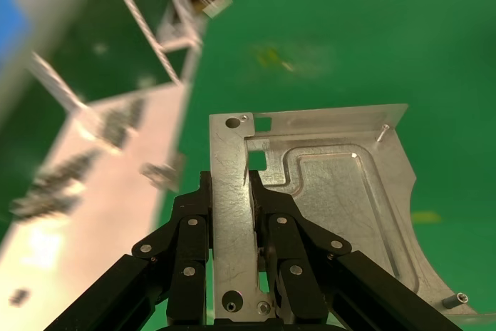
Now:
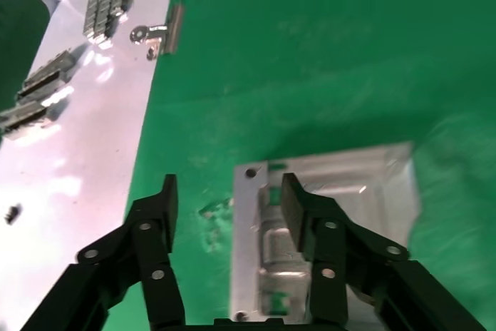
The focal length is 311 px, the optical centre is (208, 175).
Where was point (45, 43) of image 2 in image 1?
[62, 140]
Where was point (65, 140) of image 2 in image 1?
[76, 232]
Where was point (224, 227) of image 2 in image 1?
out of view
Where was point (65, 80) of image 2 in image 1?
[78, 179]
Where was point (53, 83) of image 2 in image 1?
[67, 180]
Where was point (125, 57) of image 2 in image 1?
[131, 165]
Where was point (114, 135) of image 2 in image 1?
[119, 233]
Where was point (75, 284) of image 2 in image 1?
on the gripper
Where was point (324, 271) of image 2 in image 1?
on the gripper
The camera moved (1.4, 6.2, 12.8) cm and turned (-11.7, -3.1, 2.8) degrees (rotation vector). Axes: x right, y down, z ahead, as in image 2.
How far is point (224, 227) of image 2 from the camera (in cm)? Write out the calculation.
Same point in image 1: out of view, so can't triangulate
Depth: about 24.0 cm
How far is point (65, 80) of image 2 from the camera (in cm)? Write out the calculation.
Same point in image 1: (78, 179)
Lens distortion: small
Without the rotation = (78, 179) rotated by (11.7, 3.1, -2.8) degrees = (94, 121)
Shift in y = 121 - 80 = 41 px
Pixels from centre = 121 - 175 = -54 px
Depth = (focal length * move down - pixels from centre * move ahead) / shift = (311 * 6.2 - (-54) * 12.8) / 41 = (1928.2 - (-691.2)) / 41 = 2619.4 / 41 = 63.9 cm
